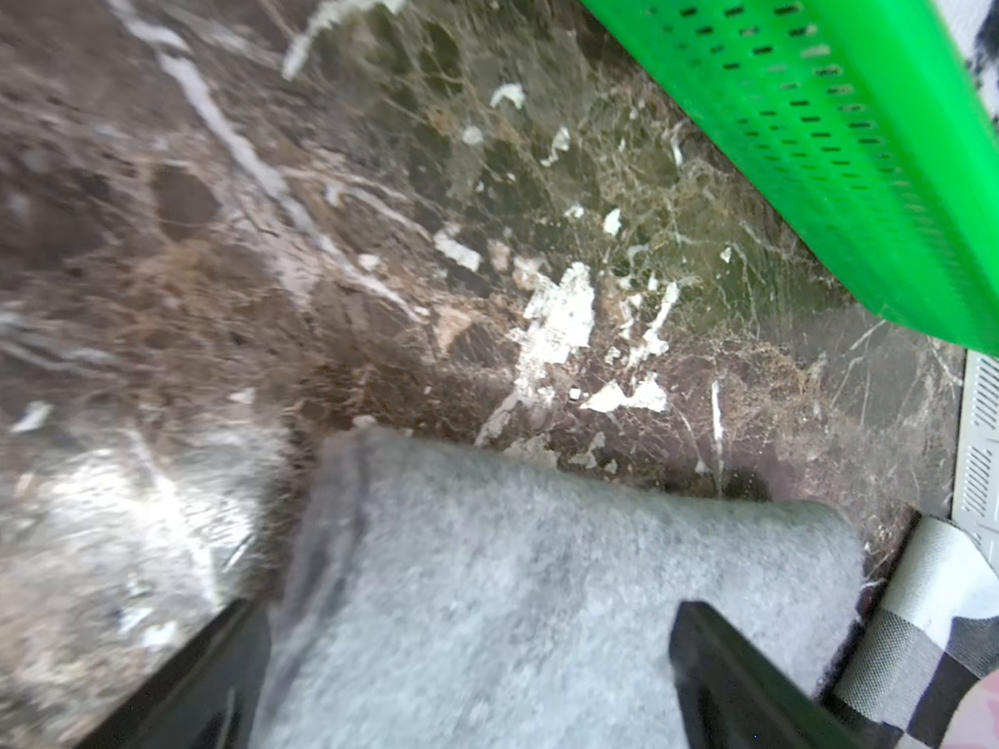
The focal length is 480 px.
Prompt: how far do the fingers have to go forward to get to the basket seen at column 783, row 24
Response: 2.8in

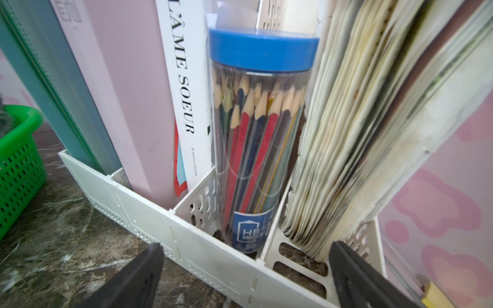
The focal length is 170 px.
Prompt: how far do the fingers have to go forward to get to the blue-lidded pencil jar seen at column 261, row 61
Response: 1.3in

